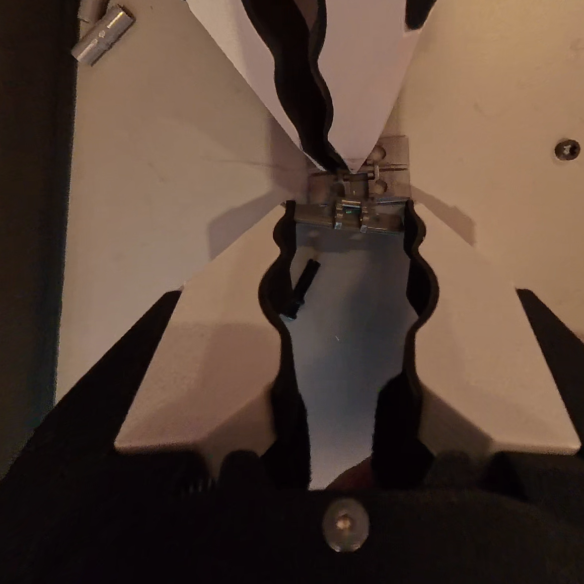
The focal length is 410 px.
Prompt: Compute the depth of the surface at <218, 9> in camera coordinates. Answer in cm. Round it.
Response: The depth is 9cm.

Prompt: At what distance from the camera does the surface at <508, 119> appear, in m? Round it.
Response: Maybe 0.13m.

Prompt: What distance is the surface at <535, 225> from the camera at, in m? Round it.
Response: 0.14m.

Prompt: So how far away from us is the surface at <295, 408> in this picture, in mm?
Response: Depth: 86mm.

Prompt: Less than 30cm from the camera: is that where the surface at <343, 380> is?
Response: yep

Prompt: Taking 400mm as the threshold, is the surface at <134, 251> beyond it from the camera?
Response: nope

